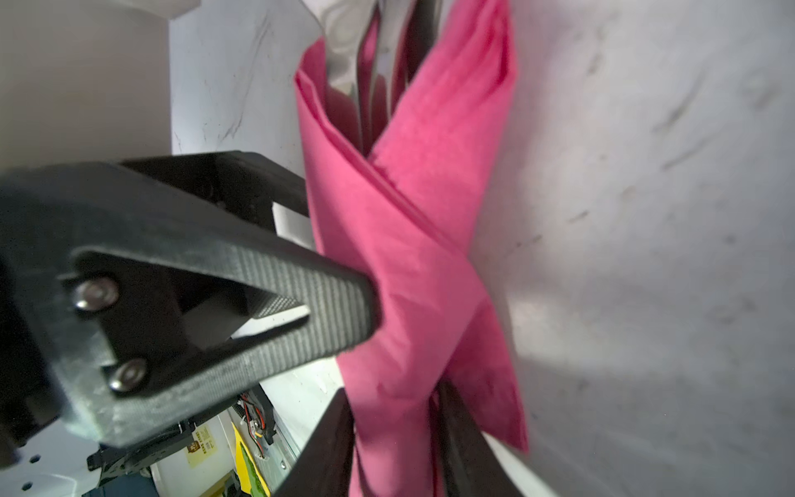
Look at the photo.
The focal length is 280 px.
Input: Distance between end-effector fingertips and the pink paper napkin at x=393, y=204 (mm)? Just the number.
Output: 67
